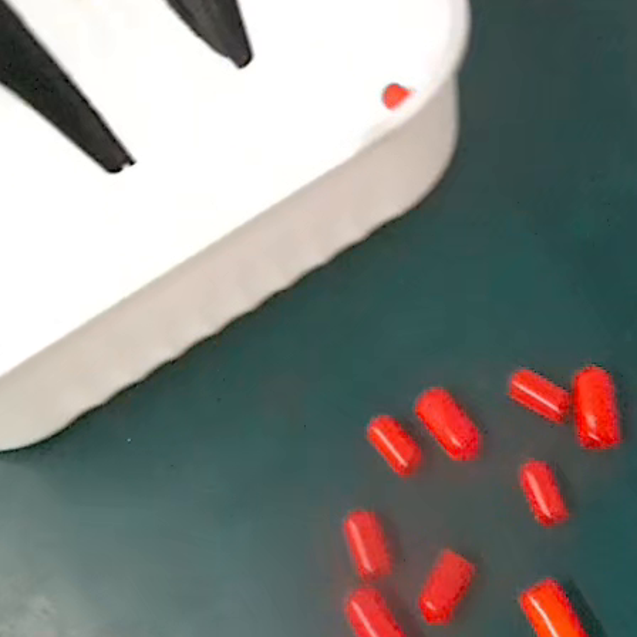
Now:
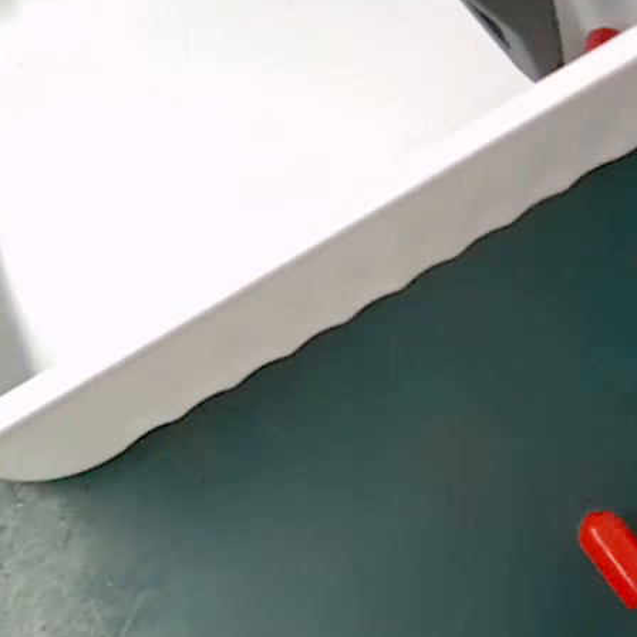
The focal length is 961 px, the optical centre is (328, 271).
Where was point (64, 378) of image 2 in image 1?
[20, 353]
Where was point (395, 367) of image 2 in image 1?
[253, 345]
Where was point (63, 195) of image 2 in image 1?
[24, 254]
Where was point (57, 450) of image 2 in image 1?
[19, 421]
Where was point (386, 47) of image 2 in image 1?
[246, 136]
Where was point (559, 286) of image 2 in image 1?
[360, 282]
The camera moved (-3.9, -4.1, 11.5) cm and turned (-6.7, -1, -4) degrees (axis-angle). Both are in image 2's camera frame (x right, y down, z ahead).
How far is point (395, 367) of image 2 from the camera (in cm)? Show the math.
In image 1: (253, 345)
Lens distortion: small
Without the rotation = (253, 345) rotated by (6.7, 1, 4) degrees = (269, 228)
Disparity in y = 228 - 367 = -139 px
Pixels from centre = 228 - 271 = -43 px
Depth = (focal length · move down - pixels from centre · move ahead) / disparity = (961 · (-4.1) - (-43) · 11.5) / (-139) = (-3940.1 - (-494.5)) / (-139) = -3445.6 / (-139) = 24.8 cm
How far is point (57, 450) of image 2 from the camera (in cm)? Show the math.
In image 1: (19, 421)
Lens distortion: small, but non-square pixels can throw off triangulation
Depth ≈ 21.6 cm
